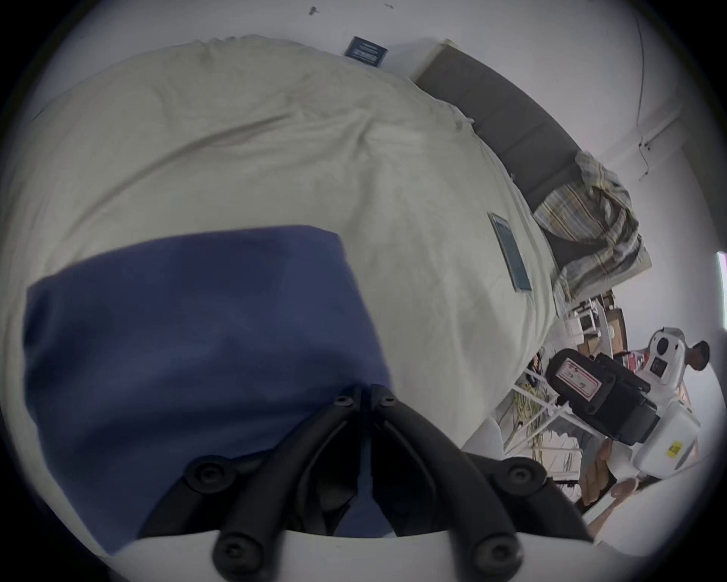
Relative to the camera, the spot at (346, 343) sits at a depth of 14.2 cm.
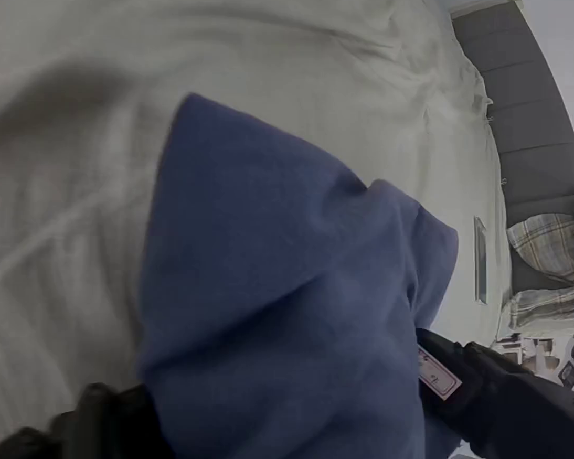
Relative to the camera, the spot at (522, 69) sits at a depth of 65.5 cm.
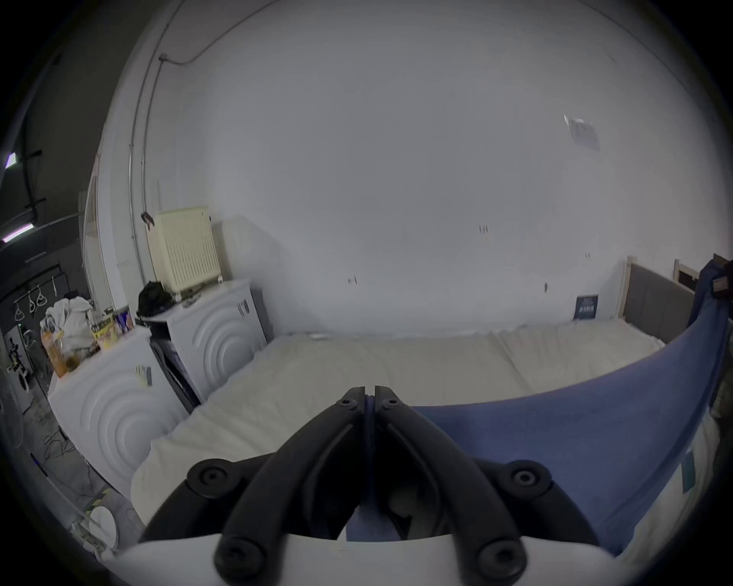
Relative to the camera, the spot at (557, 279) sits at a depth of 80.0 cm.
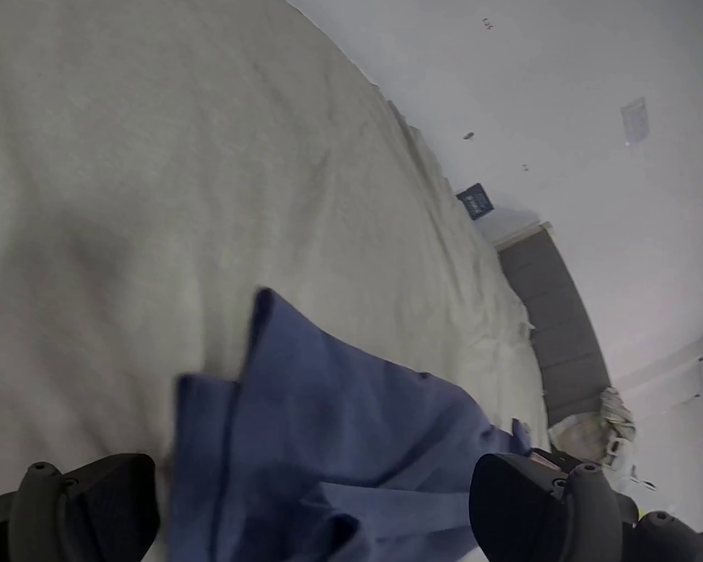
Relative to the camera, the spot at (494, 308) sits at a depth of 71.7 cm.
